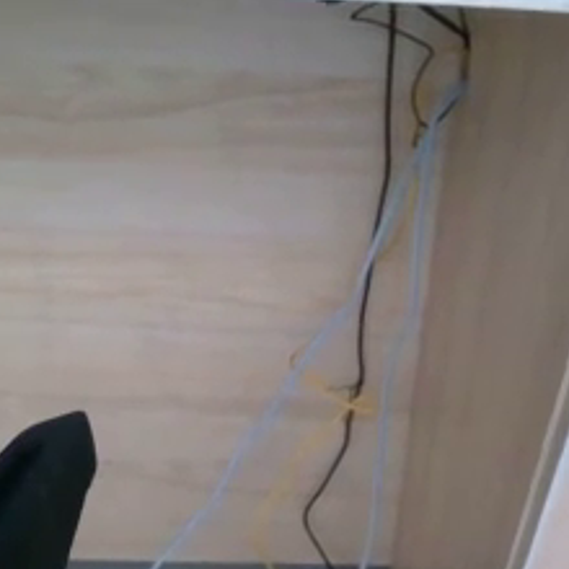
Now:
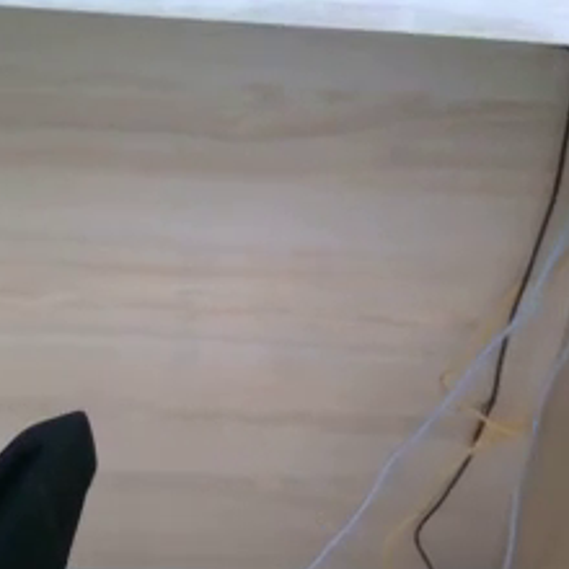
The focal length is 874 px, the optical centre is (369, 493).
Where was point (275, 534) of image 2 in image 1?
[168, 519]
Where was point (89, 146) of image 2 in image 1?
out of view
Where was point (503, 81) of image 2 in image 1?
[318, 56]
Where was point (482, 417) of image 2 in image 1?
[345, 398]
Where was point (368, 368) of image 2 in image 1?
[232, 350]
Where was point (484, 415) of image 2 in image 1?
[351, 395]
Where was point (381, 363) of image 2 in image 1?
[244, 345]
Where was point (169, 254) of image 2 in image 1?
[18, 237]
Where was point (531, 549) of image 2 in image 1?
[405, 531]
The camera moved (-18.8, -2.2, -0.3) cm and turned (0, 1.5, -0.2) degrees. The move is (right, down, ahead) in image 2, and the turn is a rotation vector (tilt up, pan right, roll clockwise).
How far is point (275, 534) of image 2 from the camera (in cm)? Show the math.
In image 1: (168, 519)
Lens distortion: small
With the camera's turn undone = (168, 519) rotated by (0, -1.5, 0.2) degrees = (144, 518)
Shift in x = 144 − 275 = -131 px
Pixels from centre = 144 − 369 = -225 px
Depth = (focal length × move right − pixels from centre × move ahead) ÷ shift = (874 × (-18.8) − (-225) × (-0.3)) ÷ (-131) = (-16431.2 − 67.5) ÷ (-131) = -16498.7 ÷ (-131) = 125.9 cm
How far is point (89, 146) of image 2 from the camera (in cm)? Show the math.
In image 1: out of view, so can't triangulate
Depth by eye ≈ 83.2 cm
